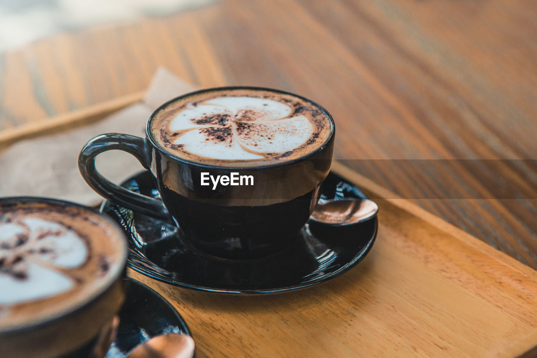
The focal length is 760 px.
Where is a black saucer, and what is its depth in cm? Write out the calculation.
Location: (243, 275)
Opposite edges: (131, 246), (367, 251)
Size in pixels = sqrt((367 - 131)^2 + (251 - 246)^2) = 236 px
Actual size: about 12.5 cm
Distance from the camera = focal length * actual size / size in pixels = 760 * 12.5 / 236 = 40.3 cm
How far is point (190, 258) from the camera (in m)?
0.401
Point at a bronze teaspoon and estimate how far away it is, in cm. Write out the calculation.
Location: (345, 211)
Opposite edges: (310, 216), (378, 208)
Size in pixels = sqrt((378 - 310)^2 + (216 - 208)^2) = 68 px
Actual size: about 3.9 cm
Distance from the camera = focal length * actual size / size in pixels = 760 * 3.9 / 68 = 43.6 cm
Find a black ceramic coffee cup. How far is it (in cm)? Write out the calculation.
Location: (220, 205)
Opposite edges: (80, 171), (314, 203)
Size in pixels = sqrt((314 - 80)^2 + (203 - 171)^2) = 236 px
Actual size: about 12.0 cm
Distance from the camera = focal length * actual size / size in pixels = 760 * 12.0 / 236 = 38.6 cm
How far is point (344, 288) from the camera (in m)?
0.395
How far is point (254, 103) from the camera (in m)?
0.432
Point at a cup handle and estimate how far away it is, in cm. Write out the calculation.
Location: (111, 187)
Opposite edges: (91, 139), (168, 221)
Size in pixels = sqrt((168 - 91)^2 + (221 - 139)^2) = 112 px
Actual size: about 6.0 cm
Distance from the camera = focal length * actual size / size in pixels = 760 * 6.0 / 112 = 40.7 cm
